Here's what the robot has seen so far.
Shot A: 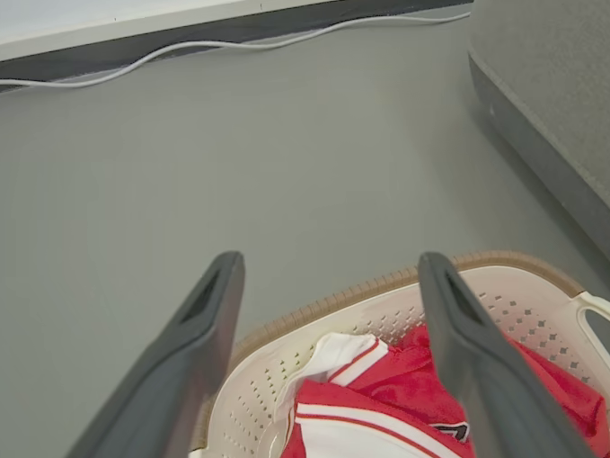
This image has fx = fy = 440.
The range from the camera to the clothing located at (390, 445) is 0.324 metres.
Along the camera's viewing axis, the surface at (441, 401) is 0.330 metres out.
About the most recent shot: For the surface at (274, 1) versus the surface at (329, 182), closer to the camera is the surface at (329, 182).
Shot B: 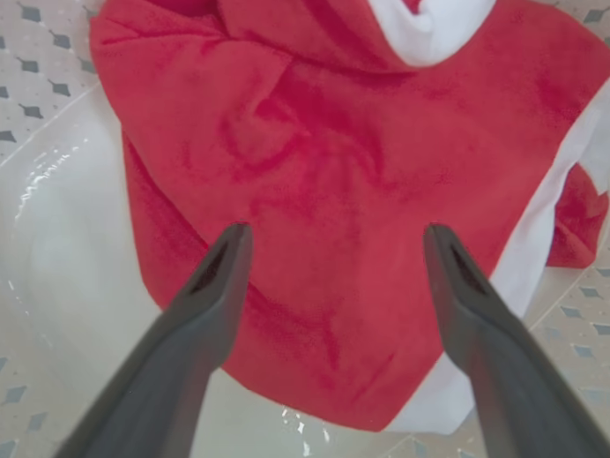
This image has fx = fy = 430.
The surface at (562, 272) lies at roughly 0.165 metres from the camera.
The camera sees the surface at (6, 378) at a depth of 0.145 metres.
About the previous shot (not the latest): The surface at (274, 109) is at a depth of 0.598 metres.
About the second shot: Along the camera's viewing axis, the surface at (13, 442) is 0.137 metres out.
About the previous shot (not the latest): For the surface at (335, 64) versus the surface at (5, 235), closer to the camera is the surface at (5, 235).
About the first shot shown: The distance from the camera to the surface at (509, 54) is 0.445 metres.
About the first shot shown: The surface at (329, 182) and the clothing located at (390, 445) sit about 0.305 metres from each other.
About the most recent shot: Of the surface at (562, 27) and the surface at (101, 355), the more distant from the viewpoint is the surface at (101, 355).
